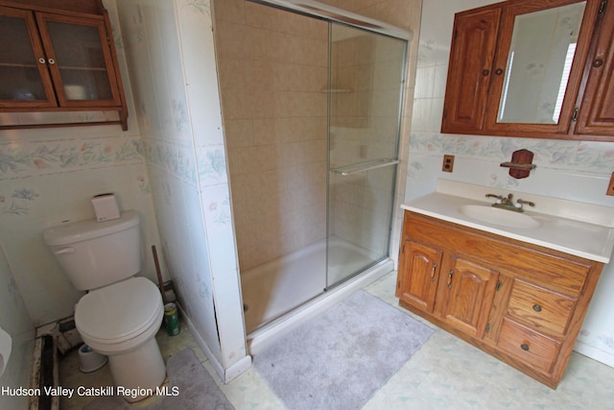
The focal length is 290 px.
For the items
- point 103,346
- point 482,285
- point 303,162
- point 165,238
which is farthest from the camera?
point 303,162

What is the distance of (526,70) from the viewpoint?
1.56 m

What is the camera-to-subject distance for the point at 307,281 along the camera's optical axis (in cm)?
233

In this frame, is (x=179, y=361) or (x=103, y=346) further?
(x=179, y=361)

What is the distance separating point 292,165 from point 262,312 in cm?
120

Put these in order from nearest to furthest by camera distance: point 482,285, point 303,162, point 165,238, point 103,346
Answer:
1. point 103,346
2. point 482,285
3. point 165,238
4. point 303,162

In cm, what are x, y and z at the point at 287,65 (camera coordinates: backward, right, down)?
(-221, -15, -107)

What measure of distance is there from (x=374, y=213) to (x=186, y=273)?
1568 millimetres

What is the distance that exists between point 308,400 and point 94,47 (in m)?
2.04

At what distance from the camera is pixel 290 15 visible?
2.15 meters

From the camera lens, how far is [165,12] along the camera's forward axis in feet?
3.51

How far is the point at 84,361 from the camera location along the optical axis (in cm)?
157

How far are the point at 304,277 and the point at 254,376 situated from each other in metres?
0.95

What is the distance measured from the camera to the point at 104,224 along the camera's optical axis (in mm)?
1594

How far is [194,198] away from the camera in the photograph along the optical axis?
4.09ft

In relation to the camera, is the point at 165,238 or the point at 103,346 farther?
the point at 165,238

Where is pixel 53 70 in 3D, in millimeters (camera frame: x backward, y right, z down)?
(-1315, -1158, -613)

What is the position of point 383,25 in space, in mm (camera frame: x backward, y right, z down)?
(-1818, 481, -1132)

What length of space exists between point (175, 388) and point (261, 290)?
0.86m

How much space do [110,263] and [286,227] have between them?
53.2 inches

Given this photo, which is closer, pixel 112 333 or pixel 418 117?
pixel 112 333

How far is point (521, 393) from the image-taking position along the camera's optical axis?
4.71 feet

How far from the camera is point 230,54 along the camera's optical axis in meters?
1.91
